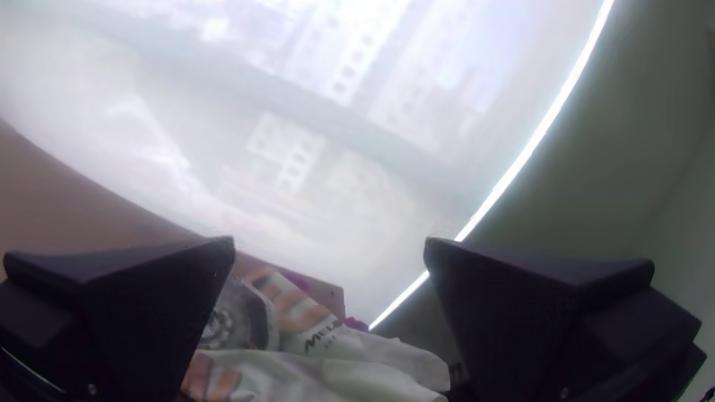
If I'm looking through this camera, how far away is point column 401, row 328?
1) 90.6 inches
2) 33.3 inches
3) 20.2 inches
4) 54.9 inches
2
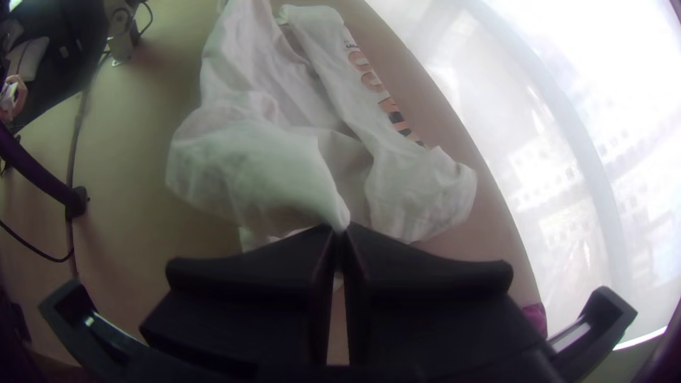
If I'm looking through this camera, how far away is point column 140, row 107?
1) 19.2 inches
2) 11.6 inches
2
